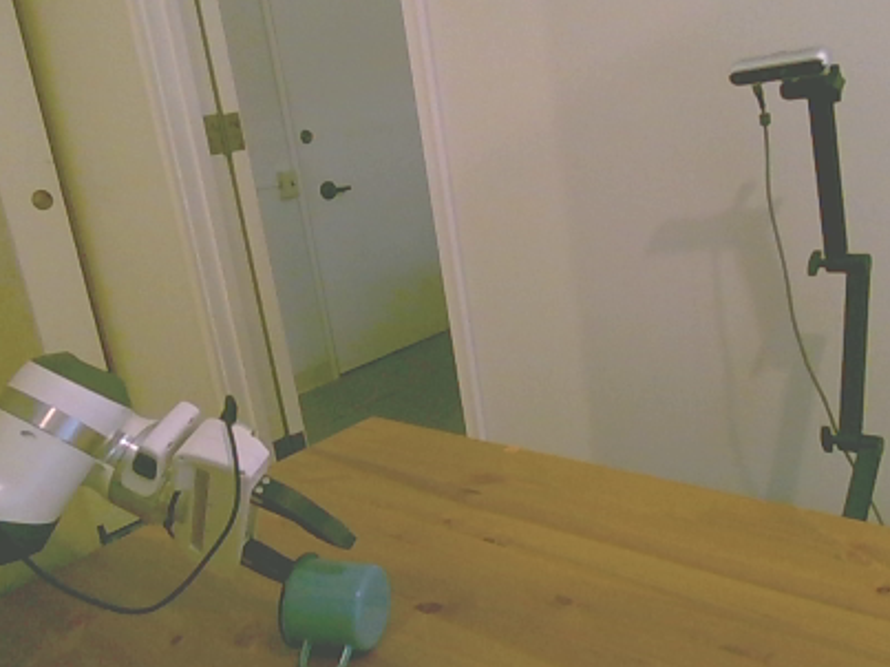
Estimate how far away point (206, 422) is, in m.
0.781
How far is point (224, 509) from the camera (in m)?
0.802
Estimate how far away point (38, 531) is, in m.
0.718
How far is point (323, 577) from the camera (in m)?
0.854
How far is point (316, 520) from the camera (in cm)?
79.2
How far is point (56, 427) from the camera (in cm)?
71.7
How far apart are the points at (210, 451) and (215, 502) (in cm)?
7.0
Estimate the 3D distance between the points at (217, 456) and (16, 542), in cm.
16.6
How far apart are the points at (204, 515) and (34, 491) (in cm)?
15.8
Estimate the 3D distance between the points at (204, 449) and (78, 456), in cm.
10.1
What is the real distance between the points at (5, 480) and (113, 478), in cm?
11.0
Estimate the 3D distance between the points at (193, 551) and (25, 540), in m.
0.189
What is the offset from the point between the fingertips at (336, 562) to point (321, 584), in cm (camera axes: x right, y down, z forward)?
-1.9, 2.8, 2.3
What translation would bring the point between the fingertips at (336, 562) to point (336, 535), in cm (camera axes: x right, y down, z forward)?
0.7, -3.4, -3.5
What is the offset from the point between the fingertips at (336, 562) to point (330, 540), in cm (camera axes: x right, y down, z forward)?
0.2, -3.1, -4.0
